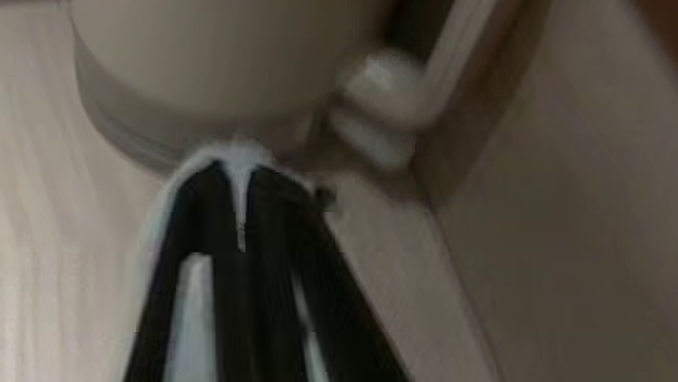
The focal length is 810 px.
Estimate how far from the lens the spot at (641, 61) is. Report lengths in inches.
9.5 in
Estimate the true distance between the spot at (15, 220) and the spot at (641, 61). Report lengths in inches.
9.7 in
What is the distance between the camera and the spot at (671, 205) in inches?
9.4 in
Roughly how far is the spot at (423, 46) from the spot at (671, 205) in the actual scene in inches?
4.7 in
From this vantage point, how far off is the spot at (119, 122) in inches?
13.7 in
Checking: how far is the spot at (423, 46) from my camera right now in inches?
12.8 in
